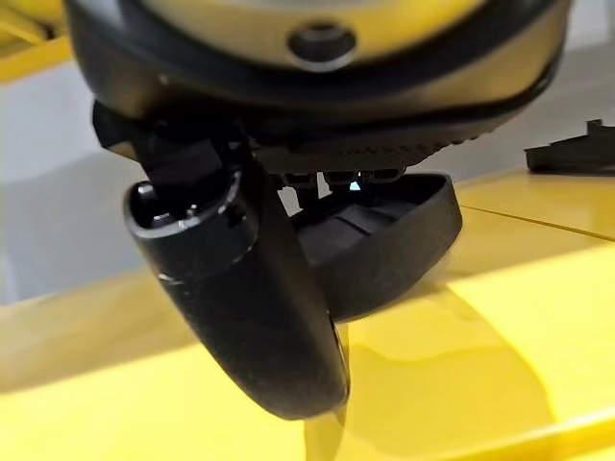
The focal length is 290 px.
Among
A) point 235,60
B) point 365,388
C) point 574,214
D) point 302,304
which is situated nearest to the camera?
point 235,60

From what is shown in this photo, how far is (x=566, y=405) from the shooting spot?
83 mm

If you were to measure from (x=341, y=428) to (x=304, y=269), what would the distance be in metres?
0.065

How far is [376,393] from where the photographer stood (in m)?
0.107

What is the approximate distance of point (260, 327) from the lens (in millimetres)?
61

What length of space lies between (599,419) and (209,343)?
4.12 inches

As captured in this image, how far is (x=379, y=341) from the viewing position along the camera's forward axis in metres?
0.131

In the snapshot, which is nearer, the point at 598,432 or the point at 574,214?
the point at 598,432

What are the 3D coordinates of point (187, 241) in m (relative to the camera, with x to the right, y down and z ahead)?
(-0.022, 0.000, 0.053)

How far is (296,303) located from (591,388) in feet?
0.311

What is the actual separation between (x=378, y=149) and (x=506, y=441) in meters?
0.087

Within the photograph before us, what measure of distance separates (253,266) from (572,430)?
96mm

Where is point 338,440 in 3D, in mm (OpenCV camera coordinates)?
(10, 66, 95)

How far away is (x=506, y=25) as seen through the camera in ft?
0.139

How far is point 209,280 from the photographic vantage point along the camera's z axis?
0.182 feet

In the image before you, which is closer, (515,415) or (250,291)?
(250,291)

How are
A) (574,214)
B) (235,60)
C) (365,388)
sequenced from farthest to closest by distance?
(574,214)
(365,388)
(235,60)

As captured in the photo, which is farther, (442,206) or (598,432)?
(442,206)

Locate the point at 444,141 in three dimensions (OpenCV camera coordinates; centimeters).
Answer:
(2.9, -2.1, 6.1)

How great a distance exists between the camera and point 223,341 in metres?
0.062

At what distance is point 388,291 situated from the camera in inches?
4.91

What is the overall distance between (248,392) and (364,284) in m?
0.067

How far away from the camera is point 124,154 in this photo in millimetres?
59
